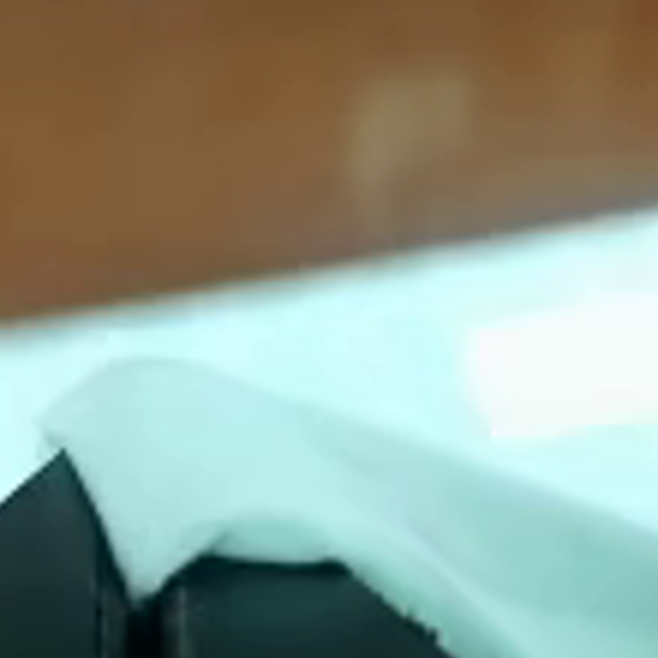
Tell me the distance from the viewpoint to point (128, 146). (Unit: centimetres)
about 129.7 centimetres

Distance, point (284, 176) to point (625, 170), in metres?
about 0.305 metres

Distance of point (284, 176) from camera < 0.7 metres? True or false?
false

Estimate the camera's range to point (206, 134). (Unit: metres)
about 1.313 metres

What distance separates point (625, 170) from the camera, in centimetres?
about 132.0 centimetres

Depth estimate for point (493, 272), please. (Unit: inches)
about 37.1 inches

